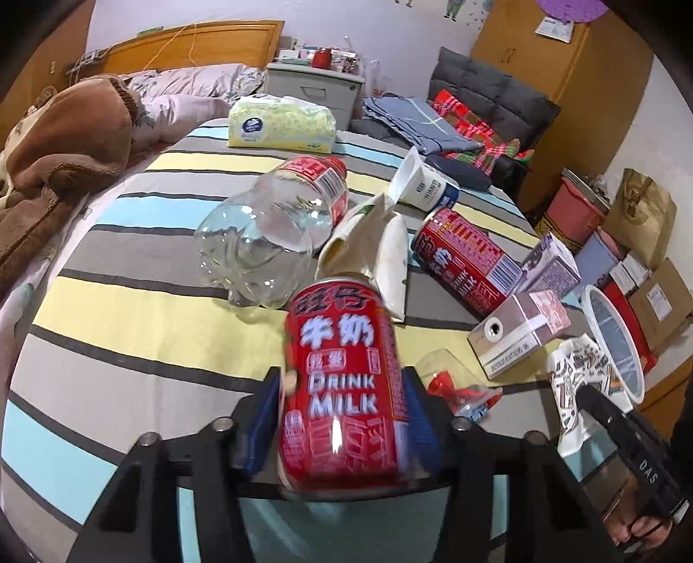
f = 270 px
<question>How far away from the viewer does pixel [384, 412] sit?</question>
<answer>81 millimetres</answer>
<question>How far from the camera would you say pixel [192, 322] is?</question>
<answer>130 millimetres</answer>
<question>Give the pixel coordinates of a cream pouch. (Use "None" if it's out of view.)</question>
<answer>[377, 247]</answer>
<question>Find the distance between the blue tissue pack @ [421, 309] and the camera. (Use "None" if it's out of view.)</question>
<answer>None</answer>
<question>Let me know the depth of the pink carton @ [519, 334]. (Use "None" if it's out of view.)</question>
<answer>133 millimetres</answer>
